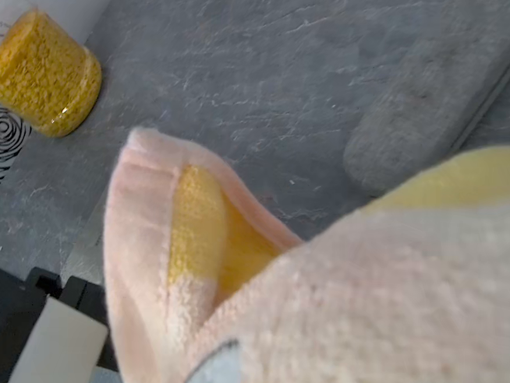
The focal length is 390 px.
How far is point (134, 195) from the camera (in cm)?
9.4
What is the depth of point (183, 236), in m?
0.090
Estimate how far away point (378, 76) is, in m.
0.325
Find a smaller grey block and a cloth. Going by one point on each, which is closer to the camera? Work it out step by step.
Smaller grey block: at (463, 59), depth ≈ 25.4 cm
Cloth: at (479, 380), depth ≈ 4.7 cm
Compare the depths: 4.7 < 25.4
Answer: cloth
